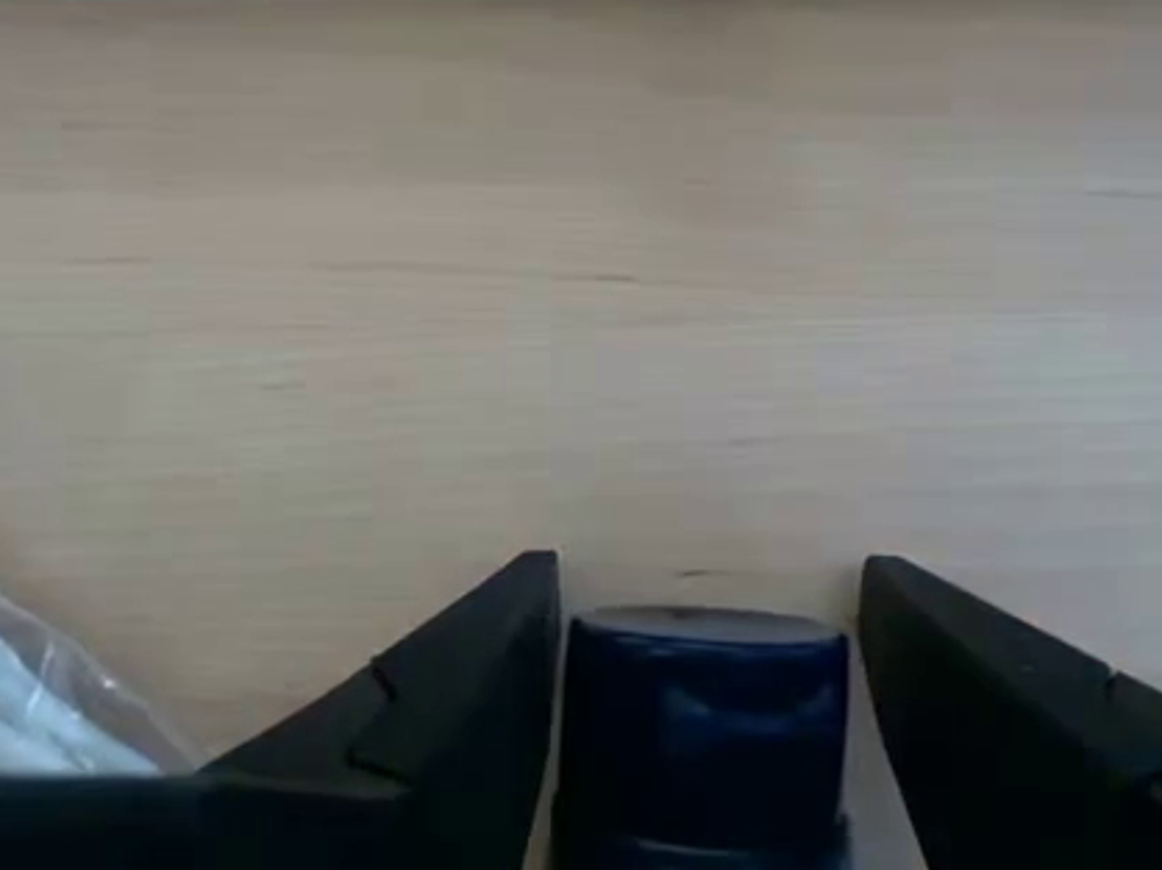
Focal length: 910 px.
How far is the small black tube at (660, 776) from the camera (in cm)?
9.0
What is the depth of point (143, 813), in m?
0.033
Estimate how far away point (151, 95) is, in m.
0.123
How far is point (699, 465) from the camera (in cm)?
11.3
